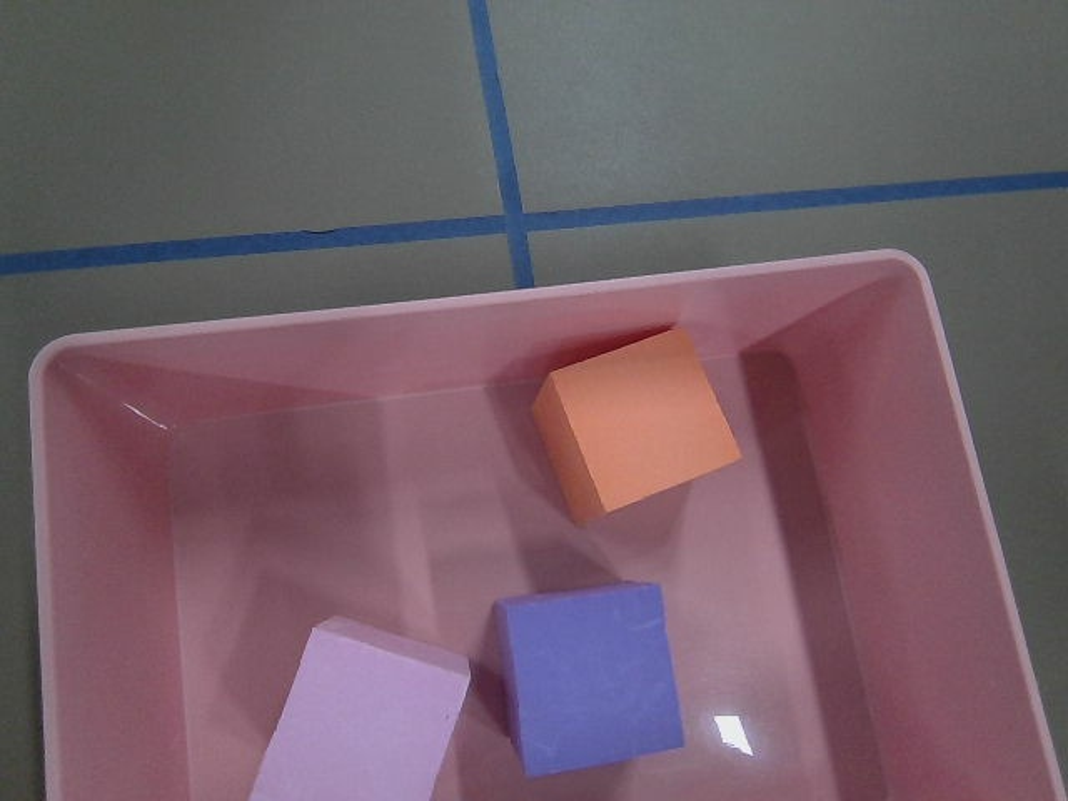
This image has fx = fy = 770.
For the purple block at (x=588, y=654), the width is 63 millimetres.
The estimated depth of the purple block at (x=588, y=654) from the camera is 295 millimetres.
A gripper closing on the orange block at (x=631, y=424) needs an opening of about 79 millimetres.
